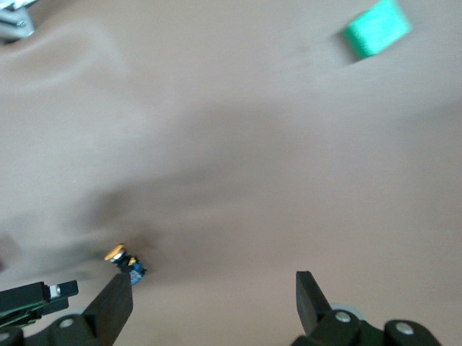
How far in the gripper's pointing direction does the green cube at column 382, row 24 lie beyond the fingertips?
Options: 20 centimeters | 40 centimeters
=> 20 centimeters
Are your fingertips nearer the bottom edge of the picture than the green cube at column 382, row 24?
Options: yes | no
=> yes
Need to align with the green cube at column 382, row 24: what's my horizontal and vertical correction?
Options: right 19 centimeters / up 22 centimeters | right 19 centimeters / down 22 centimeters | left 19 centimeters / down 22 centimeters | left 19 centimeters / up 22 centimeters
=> right 19 centimeters / up 22 centimeters
